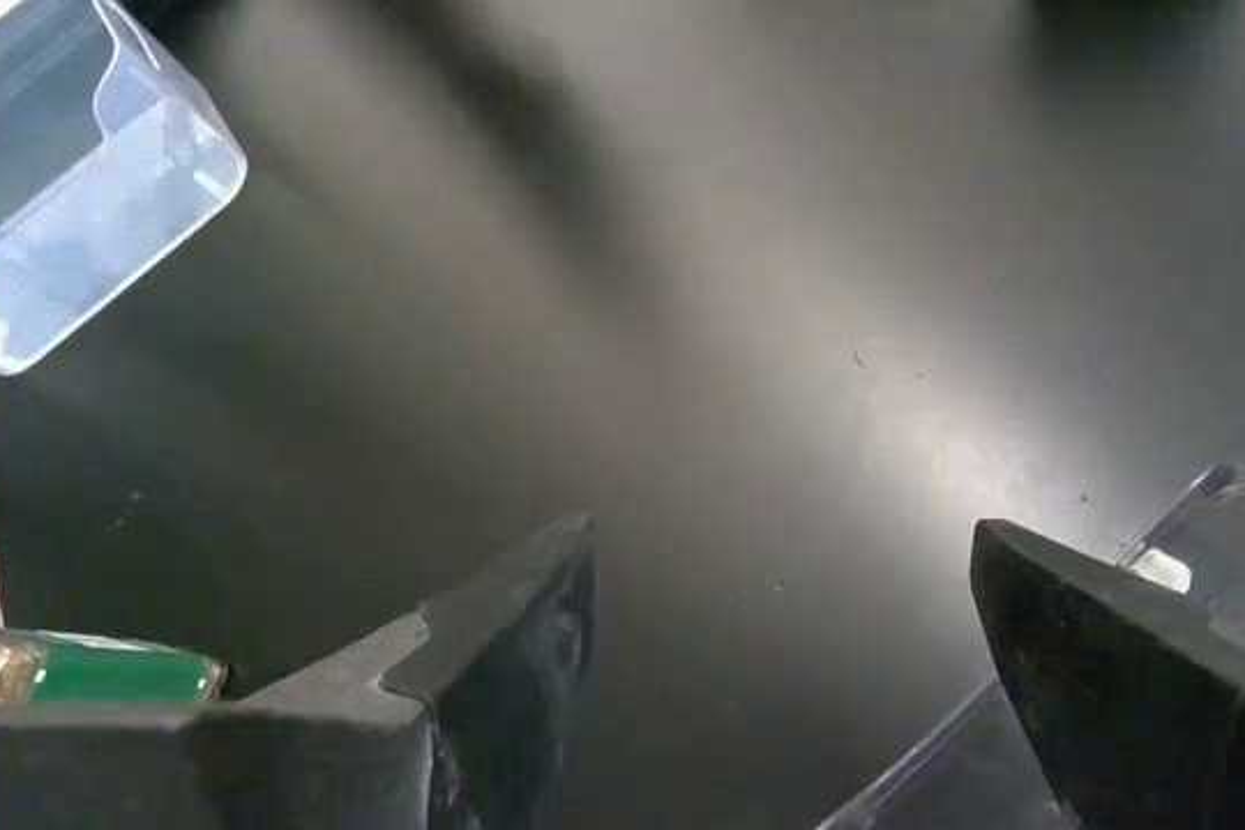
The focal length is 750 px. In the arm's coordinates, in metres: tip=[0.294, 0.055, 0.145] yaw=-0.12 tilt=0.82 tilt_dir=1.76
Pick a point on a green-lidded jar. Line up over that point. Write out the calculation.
Green-lidded jar: pixel (35, 667)
Going straight down, the gripper lands at: (900, 656)
Gap right in the picture ≈ -0.271 m
Gap up in the picture ≈ -0.006 m
Picture right, in the arm's axes = (cos(yaw), sin(yaw)) = (cos(-0.12), sin(-0.12)) = (0.993, -0.120)
Picture up, in the arm's axes = (-sin(yaw), cos(yaw)) = (0.120, 0.993)
Move = gap right × picture right + gap up × picture up = -0.271 × (0.993, -0.120) + (-0.006) × (0.120, 0.993) = (-0.270, 0.027) m
Goal = tip + move = (0.294, 0.055) + (-0.270, 0.027) = (0.024, 0.082) m
Distance to move = √((-0.270)² + 0.027²) = 0.271 m
Already lined up (within 0.02 m)? 0.271 ≥ 0.02, so no
